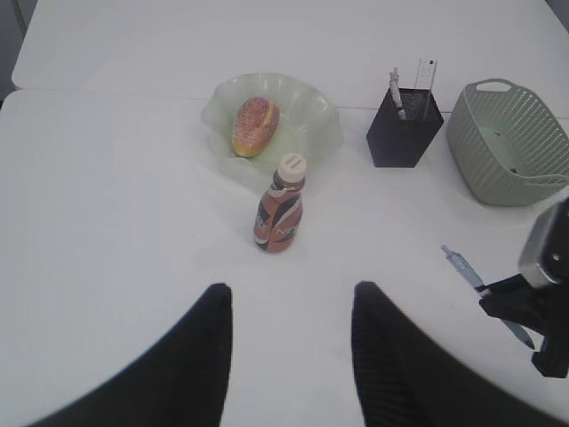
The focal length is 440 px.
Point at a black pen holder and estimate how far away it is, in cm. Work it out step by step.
Position in the image: (405, 137)
Endpoints: (387, 166), (422, 90)
Apparent size = √((422 − 387)² + (166 − 90)²) = 84 px
Actual size ≈ 12.8 cm
Depth = focal length × actual size ÷ apparent size = 440 × 12.8 ÷ 84 = 67.0 cm
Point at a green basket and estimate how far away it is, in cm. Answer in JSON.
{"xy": [508, 143], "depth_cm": 80.4}
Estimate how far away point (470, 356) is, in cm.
56.1
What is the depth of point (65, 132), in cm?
66.0
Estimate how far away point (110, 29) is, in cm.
80.8
